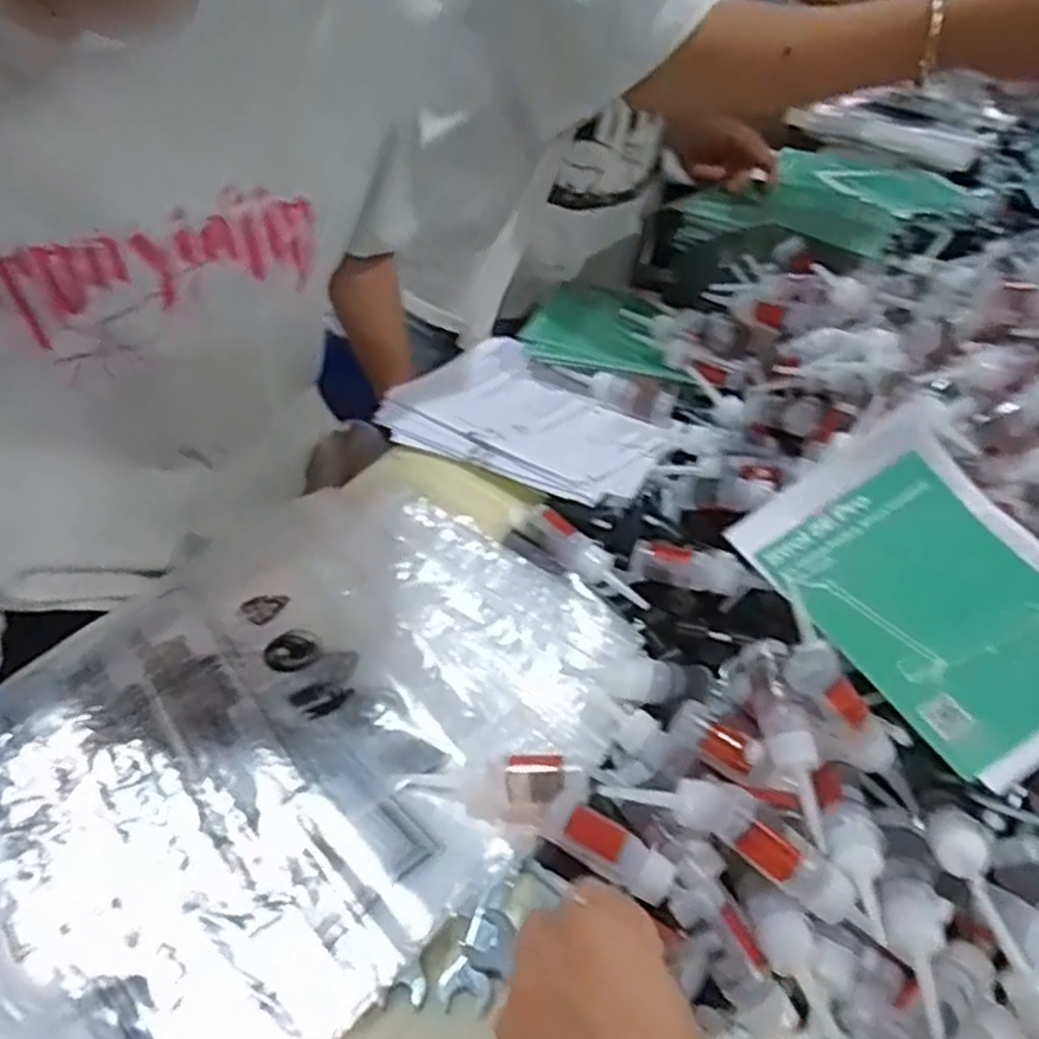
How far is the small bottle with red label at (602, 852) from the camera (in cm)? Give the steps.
Opposite edges: (549, 811), (669, 896)
Actual size ≈ 7.5 cm
Size in pixels = √((669 − 549)² + (896 − 811)²) = 147 px
Focal length ≈ 840 px
Distance from the camera = focal length × actual size ÷ size in pixels = 840 × 7.5 ÷ 147 = 42.9 cm
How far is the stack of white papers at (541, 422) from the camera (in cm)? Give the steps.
Opposite edges: (394, 390), (649, 476)
Actual size ≈ 23.1 cm
Size in pixels = √((649 − 394)² + (476 − 390)²) = 269 px
Distance from the camera = focal length × actual size ÷ size in pixels = 840 × 23.1 ÷ 269 = 72.1 cm
